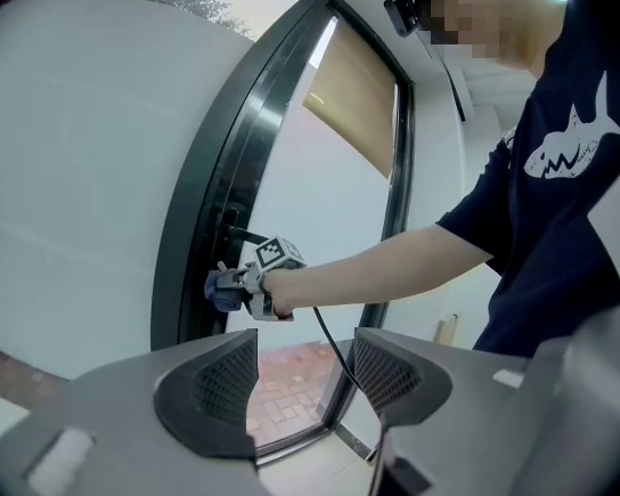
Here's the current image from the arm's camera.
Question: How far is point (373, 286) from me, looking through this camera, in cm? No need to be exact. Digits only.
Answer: 26

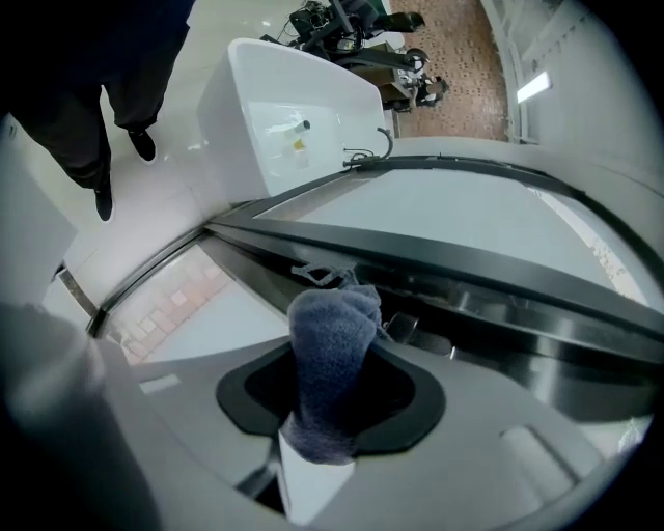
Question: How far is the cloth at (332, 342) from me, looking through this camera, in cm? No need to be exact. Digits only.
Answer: 8

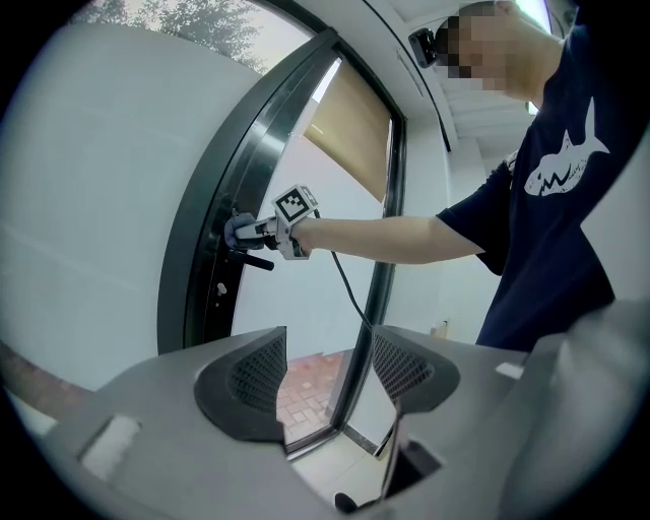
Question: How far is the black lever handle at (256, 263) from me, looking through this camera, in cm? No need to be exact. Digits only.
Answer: 33

